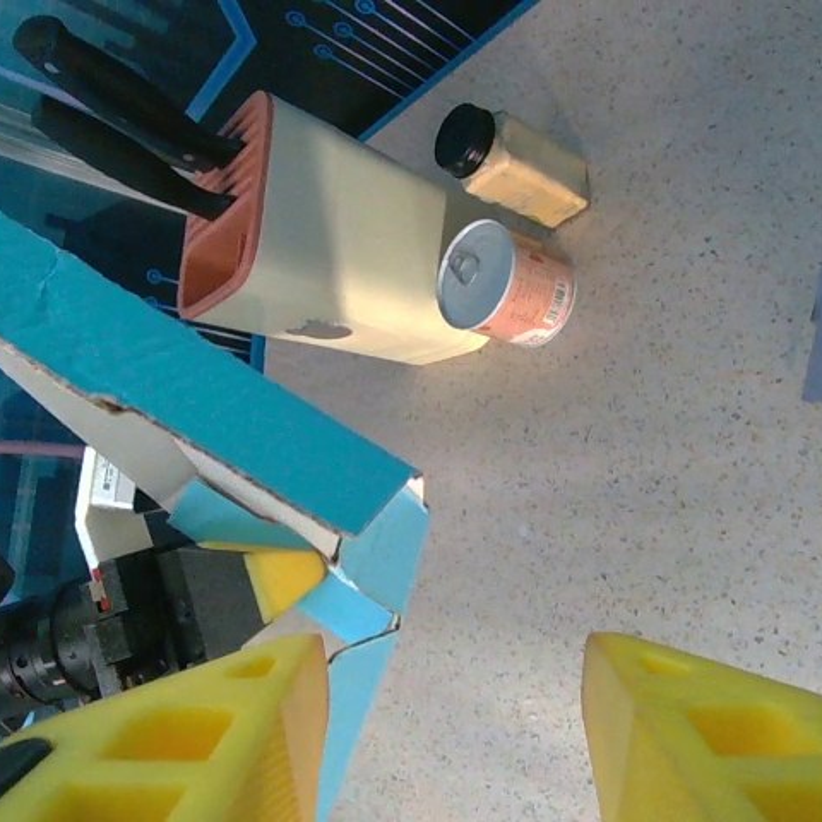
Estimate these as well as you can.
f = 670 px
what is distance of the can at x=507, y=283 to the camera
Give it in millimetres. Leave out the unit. 421
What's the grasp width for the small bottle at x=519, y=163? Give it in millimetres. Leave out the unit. 51
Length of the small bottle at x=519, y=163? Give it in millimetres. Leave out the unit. 110
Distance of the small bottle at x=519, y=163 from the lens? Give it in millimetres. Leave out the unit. 414
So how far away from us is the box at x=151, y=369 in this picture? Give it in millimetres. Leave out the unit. 120
